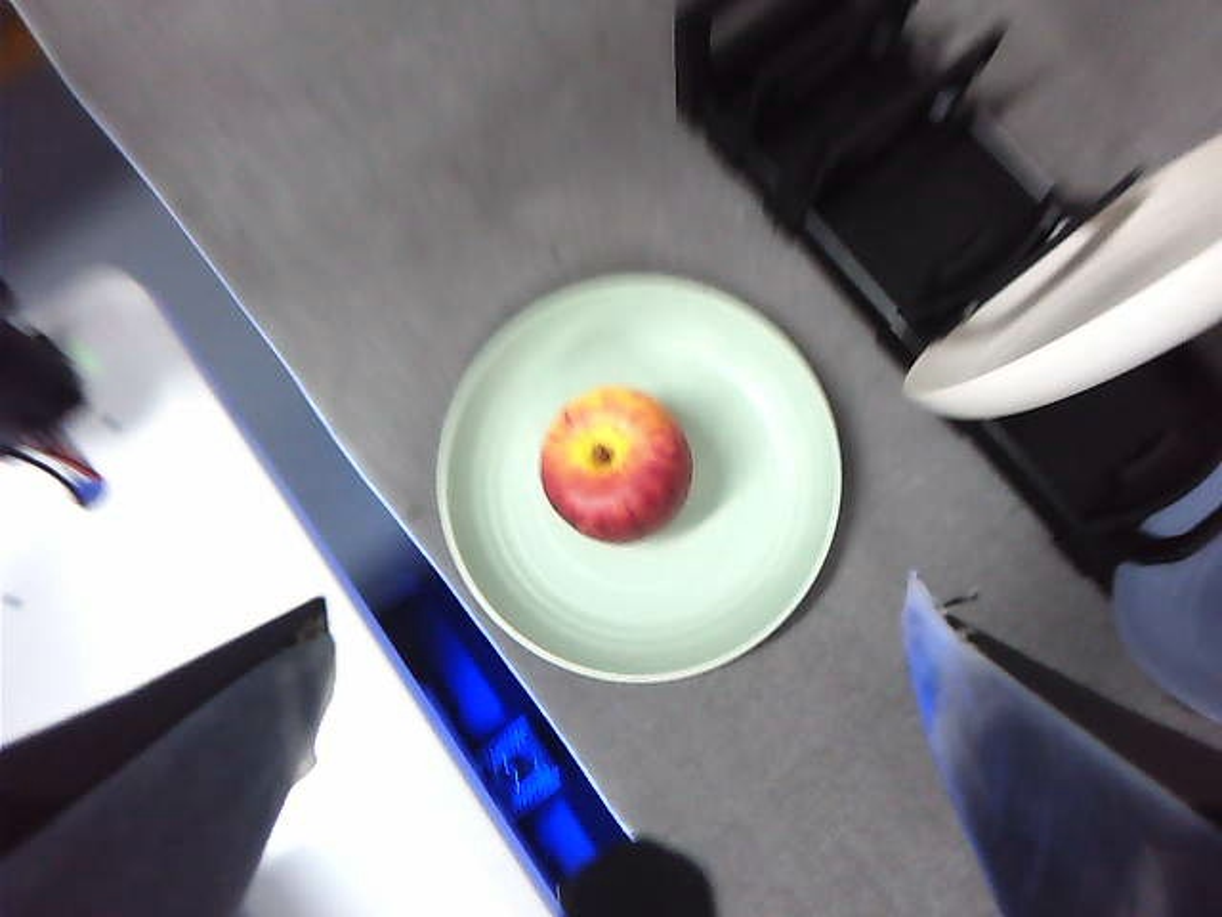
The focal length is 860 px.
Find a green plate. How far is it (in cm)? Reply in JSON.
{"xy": [663, 606], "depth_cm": 42.9}
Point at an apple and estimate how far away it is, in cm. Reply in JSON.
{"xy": [617, 457], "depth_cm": 38.6}
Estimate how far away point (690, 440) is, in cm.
44.9
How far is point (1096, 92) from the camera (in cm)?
47.7
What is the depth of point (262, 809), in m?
0.11
